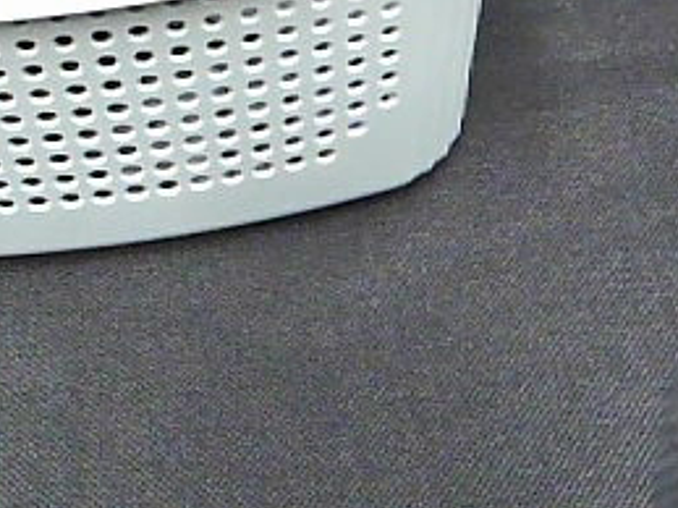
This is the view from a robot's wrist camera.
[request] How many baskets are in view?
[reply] One
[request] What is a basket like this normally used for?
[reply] Holding or storing items
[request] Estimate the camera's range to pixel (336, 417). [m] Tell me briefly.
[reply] The depth is 0.398 m.
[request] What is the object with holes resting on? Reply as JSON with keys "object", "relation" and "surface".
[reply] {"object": "light perforated basket", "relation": "on", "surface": "dark grey fabric"}
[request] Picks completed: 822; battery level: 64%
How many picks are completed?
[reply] 822 picks
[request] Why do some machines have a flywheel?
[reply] A flywheel stores rotational energy and helps keep the machine's speed steady.
